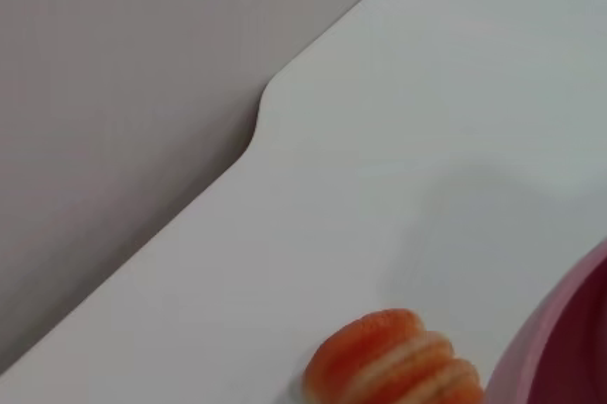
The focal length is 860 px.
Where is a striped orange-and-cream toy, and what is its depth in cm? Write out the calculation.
Position in the image: (383, 368)
Edges: (309, 365), (471, 365)
Span in pixels = 471 - 309 = 162 px
Actual span: about 5.8 cm
Depth = focal length * actual span / span in pixels = 860 * 5.8 / 162 = 30.8 cm
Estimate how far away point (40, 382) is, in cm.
34.4
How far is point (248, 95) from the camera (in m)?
0.452
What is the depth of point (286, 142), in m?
0.427
